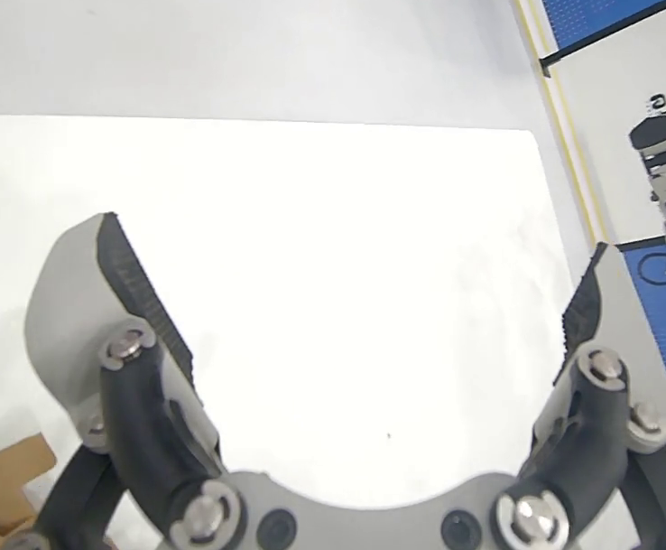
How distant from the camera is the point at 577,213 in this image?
2.781 meters

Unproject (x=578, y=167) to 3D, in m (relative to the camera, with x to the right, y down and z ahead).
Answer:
(1.797, -0.777, 2.941)

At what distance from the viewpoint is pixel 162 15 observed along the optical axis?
96.5cm

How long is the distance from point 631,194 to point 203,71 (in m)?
2.963

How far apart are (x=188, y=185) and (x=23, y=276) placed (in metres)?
0.112

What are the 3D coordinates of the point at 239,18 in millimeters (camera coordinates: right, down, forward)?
(-255, -685, 1109)

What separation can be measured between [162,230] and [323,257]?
5.58 inches

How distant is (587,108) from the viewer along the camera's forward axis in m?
2.829

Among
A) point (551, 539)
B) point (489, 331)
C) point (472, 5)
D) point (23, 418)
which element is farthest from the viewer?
point (472, 5)

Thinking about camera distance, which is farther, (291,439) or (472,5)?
(472,5)

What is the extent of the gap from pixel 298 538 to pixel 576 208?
3254mm

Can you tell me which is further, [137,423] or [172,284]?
[172,284]

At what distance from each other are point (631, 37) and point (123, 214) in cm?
344.0

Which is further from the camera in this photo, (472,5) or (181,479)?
(472,5)

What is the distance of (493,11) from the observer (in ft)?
7.928

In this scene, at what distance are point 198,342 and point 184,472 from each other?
0.231m

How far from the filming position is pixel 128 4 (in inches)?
35.97

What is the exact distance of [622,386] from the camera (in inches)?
3.08

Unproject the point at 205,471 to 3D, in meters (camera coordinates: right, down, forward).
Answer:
(-0.021, 0.033, 0.078)

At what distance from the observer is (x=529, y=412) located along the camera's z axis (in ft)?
2.065

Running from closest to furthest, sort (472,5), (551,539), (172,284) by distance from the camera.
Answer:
(551,539) → (172,284) → (472,5)

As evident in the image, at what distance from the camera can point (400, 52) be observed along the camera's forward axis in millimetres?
1608

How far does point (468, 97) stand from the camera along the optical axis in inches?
76.96
